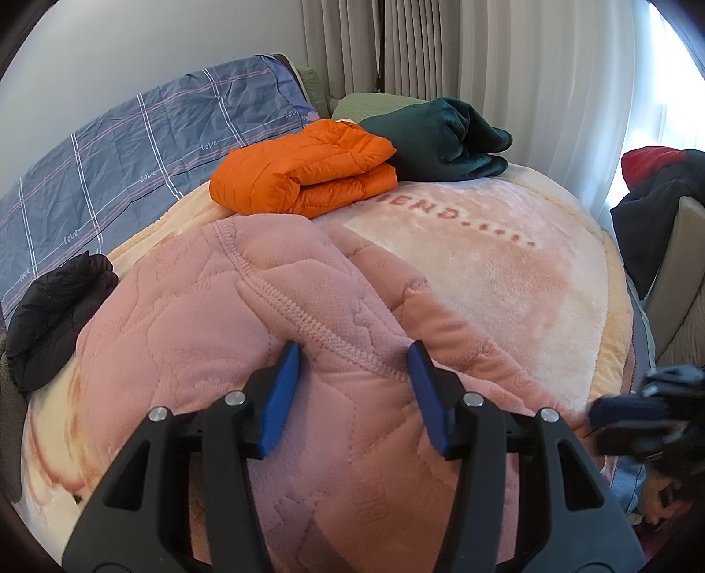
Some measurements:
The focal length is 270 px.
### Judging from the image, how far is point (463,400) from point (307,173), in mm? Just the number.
301

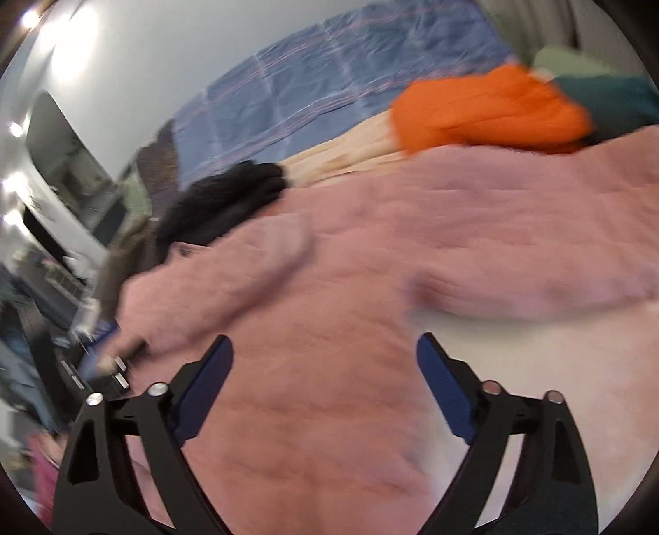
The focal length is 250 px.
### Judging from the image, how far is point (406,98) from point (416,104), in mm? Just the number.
81

